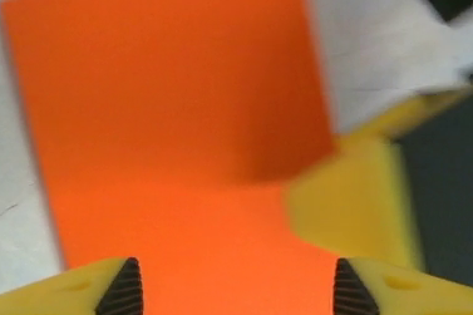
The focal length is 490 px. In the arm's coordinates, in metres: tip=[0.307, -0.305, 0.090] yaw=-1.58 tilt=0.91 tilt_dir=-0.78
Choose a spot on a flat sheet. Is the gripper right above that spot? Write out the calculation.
Flat sheet: pixel (178, 83)
Going straight down, the gripper lands at: (66, 242)
Offset right in the image ≈ 0.030 m
Offset up in the image ≈ 0.049 m
Image right, in the arm's axes = (cos(yaw), sin(yaw)) = (cos(-1.58), sin(-1.58)) = (-0.009, -1.000)
Image up, in the arm's axes = (-sin(yaw), cos(yaw)) = (1.000, -0.009)
Move = offset right × image right + offset up × image up = 0.030 × (-0.009, -1.000) + 0.049 × (1.000, -0.009) = (0.049, -0.030) m
Target = tip + move = (0.307, -0.305) + (0.049, -0.030) = (0.356, -0.335) m
Distance to move = √(0.049² + (-0.030)²) = 0.057 m
Lined up (within 0.02 m)? 0.057 ≥ 0.02, so no
